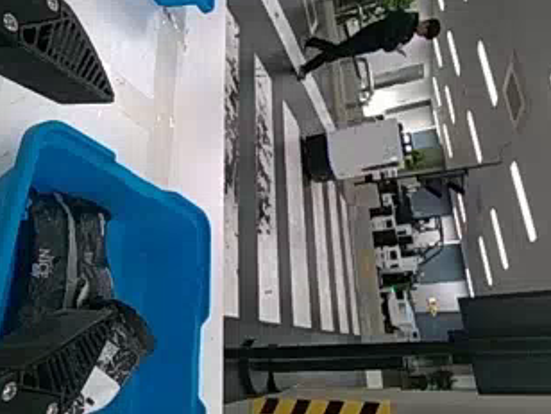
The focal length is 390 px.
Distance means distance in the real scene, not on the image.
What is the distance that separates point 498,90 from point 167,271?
24.356ft

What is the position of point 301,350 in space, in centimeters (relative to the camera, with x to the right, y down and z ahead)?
(10.1, 57.6, 157.1)

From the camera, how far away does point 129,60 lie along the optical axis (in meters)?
0.480

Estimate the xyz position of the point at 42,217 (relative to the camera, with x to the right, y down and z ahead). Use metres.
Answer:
(-0.183, 0.008, 0.293)

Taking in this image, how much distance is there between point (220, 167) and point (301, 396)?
2.035 metres

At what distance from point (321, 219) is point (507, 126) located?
3.821m

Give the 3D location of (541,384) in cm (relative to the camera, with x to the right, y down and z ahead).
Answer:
(91.1, 61.0, 138.7)

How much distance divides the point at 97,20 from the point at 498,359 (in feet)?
5.144

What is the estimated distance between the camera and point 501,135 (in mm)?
6781

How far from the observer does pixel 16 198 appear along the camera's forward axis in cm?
23.8

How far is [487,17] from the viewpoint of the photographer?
6.499 metres

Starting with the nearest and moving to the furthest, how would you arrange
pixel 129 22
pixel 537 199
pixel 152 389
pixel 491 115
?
1. pixel 152 389
2. pixel 129 22
3. pixel 537 199
4. pixel 491 115

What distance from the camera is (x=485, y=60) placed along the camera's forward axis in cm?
689.7

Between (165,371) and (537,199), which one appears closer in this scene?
(165,371)

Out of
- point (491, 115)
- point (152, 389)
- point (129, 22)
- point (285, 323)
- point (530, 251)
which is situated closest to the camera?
point (152, 389)

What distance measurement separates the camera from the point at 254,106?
10.496 ft

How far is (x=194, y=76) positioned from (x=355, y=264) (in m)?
6.674

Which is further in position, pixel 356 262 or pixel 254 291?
pixel 356 262

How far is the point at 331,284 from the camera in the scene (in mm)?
4936

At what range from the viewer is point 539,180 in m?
5.416

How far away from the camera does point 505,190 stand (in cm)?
719.4

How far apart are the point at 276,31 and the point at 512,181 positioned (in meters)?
4.866

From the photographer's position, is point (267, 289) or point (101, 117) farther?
point (267, 289)
